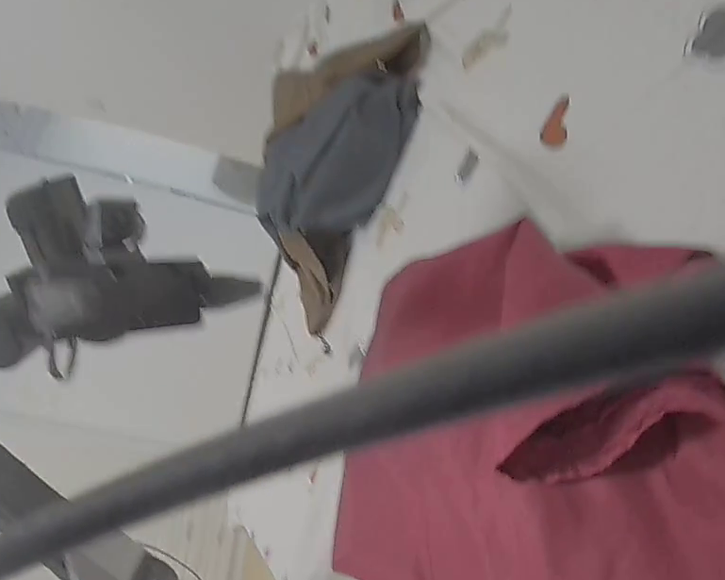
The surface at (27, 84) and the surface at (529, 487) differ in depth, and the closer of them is the surface at (529, 487).
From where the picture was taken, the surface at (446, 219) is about 48.4 centimetres away.
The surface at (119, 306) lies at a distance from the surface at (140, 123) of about 225.9 centimetres.
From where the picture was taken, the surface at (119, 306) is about 29.0 centimetres away.
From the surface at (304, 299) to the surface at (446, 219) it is 41.1 centimetres.
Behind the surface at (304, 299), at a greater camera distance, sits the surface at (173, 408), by 198.6 centimetres.
